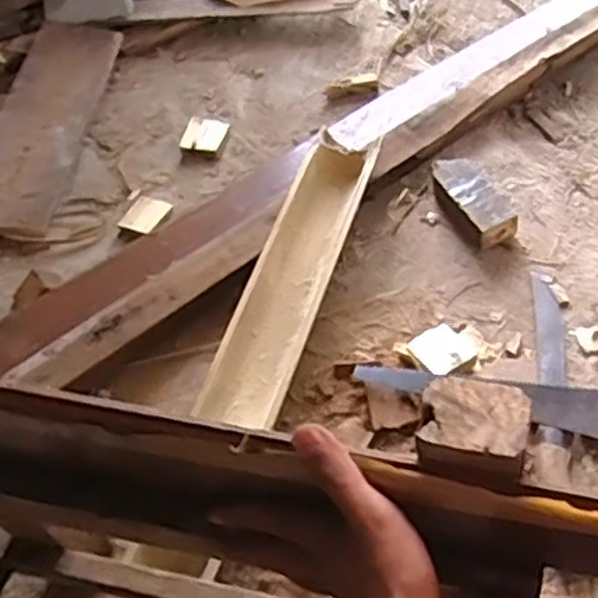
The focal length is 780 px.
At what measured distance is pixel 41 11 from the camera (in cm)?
139.4

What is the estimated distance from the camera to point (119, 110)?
4.243ft

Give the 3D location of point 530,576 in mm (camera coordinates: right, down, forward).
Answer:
(138, 163, 464)

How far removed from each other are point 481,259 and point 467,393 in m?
0.605

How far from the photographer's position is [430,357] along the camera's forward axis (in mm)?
898

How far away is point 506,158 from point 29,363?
0.678 meters

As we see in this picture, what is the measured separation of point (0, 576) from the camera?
0.790m

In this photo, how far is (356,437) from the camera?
2.924ft

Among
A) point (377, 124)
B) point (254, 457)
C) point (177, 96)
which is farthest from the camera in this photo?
point (177, 96)

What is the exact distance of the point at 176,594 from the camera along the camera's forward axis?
0.737m

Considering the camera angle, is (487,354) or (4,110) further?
(4,110)

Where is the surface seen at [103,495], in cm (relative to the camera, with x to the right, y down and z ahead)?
(-12.0, 12.3, 55.8)

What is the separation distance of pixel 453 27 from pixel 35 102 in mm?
696

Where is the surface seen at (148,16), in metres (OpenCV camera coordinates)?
(-0.248, -0.479, 1.335)

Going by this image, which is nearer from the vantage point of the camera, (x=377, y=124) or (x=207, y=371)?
(x=207, y=371)

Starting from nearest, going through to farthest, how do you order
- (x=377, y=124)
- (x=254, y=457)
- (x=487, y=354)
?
(x=254, y=457) < (x=487, y=354) < (x=377, y=124)

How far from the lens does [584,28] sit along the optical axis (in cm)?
120.7

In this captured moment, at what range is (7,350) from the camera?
99.8 centimetres

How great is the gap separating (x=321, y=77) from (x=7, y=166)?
47.2 cm

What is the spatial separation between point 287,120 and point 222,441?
830 millimetres

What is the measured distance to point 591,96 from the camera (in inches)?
47.03

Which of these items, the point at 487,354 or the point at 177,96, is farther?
the point at 177,96

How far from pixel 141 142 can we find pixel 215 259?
31.7 centimetres
